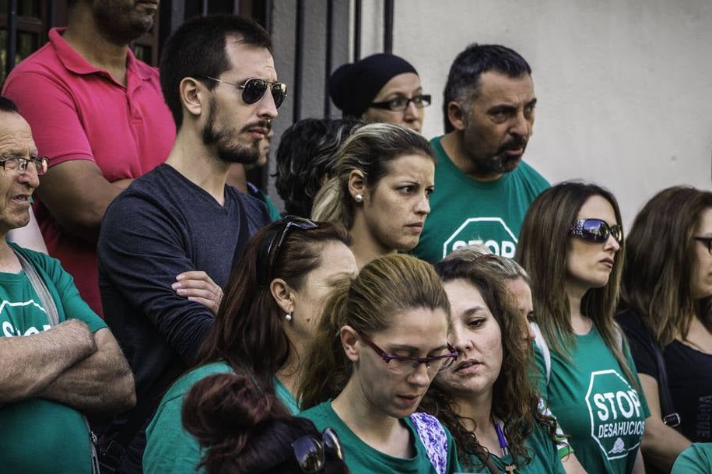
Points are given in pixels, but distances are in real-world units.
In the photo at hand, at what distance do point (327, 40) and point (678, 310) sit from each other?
294 centimetres

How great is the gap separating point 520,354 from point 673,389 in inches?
92.7

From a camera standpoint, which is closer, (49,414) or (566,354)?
(49,414)

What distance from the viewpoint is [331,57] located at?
13056mm

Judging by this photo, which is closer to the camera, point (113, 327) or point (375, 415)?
point (375, 415)

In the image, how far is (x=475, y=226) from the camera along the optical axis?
34.4ft

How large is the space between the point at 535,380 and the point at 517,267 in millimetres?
364

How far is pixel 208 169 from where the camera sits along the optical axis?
29.1 feet

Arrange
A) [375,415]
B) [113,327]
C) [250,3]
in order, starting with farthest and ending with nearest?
[250,3]
[113,327]
[375,415]

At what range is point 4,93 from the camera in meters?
9.83

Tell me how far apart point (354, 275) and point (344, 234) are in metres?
0.30

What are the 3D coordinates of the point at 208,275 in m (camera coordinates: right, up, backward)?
(-0.44, -0.12, -8.31)

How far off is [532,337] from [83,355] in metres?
1.54

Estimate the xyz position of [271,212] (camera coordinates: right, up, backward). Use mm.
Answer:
(-290, 85, -9452)

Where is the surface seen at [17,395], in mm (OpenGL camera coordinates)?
(-899, -422, -7325)

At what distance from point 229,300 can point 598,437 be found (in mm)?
2210

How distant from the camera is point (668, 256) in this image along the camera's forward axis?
1073 centimetres

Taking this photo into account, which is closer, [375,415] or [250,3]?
[375,415]

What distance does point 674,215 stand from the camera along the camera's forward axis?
1082 centimetres

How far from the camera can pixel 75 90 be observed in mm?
9728

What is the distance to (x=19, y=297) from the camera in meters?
7.90

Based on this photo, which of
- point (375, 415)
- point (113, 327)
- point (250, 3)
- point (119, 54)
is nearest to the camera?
point (375, 415)

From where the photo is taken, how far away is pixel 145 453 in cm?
685
